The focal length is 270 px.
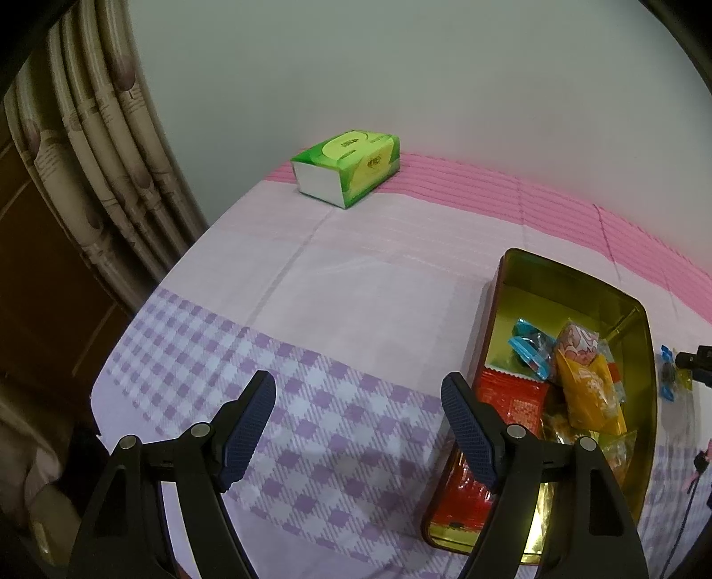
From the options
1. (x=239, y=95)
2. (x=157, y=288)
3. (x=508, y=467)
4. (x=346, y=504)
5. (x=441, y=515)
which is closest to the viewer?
(x=508, y=467)

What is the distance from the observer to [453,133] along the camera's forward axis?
37.1 centimetres

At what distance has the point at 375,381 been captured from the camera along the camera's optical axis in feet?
0.676

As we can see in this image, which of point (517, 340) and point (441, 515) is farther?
point (517, 340)

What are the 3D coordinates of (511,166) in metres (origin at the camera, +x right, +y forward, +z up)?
(0.258, 0.365, 0.227)

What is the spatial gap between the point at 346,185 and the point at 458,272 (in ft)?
0.564

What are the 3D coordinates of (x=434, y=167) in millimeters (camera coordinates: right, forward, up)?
(125, 397, 221)

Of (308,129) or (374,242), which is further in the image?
(308,129)

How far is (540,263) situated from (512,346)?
8.5 centimetres

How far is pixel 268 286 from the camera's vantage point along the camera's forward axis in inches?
10.82

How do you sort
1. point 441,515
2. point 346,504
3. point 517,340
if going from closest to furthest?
point 441,515
point 346,504
point 517,340

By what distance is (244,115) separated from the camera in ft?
1.560

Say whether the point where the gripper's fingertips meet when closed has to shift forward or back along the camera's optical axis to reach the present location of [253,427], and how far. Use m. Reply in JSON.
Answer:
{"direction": "back", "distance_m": 0.048}

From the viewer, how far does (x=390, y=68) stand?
317 mm

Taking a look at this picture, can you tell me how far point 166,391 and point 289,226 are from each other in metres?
0.242

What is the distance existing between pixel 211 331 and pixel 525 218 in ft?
1.336

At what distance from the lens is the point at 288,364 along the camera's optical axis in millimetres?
219

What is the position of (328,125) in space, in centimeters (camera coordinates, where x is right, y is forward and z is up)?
(-5.6, 44.6, 33.9)

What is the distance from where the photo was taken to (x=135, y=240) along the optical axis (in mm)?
627

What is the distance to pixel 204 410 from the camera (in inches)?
7.82

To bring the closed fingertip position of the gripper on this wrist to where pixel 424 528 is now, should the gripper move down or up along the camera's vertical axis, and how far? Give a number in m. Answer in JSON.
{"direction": "down", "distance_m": 0.083}

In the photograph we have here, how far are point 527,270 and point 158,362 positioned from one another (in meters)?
0.381

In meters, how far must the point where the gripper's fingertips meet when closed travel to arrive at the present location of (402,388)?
0.085

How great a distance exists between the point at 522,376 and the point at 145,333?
0.386 m

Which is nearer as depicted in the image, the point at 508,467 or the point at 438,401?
the point at 508,467

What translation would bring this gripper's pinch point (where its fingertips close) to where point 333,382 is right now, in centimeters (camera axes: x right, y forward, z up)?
(-1.9, 7.7, -2.7)

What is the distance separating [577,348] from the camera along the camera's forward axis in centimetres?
15.2
